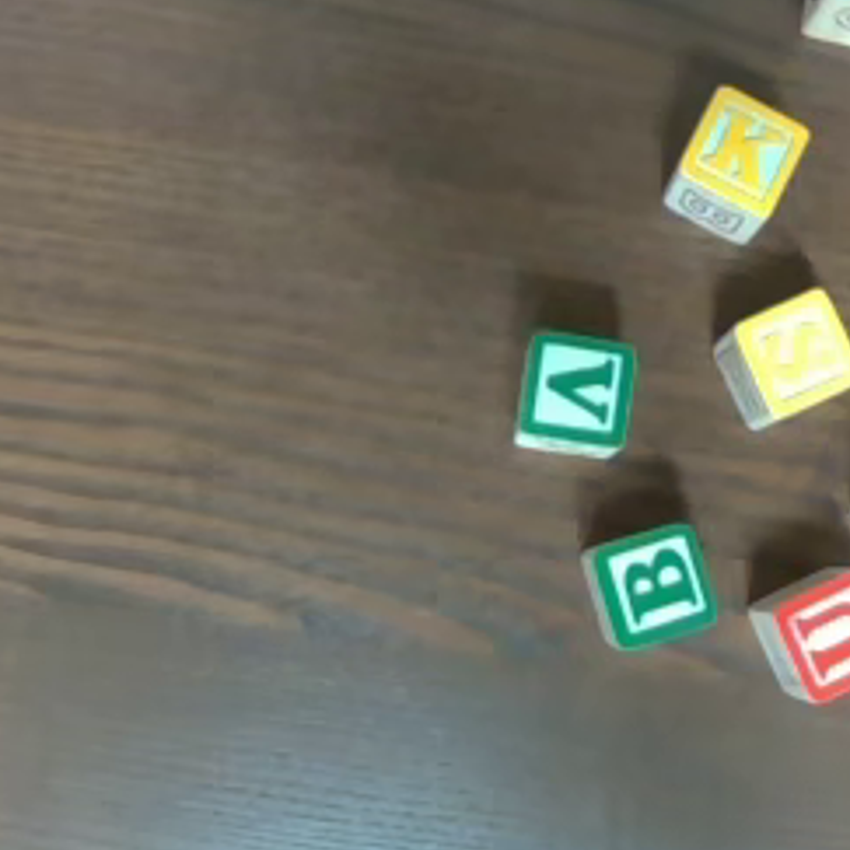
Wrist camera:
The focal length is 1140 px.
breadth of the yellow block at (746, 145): 1.2 inches
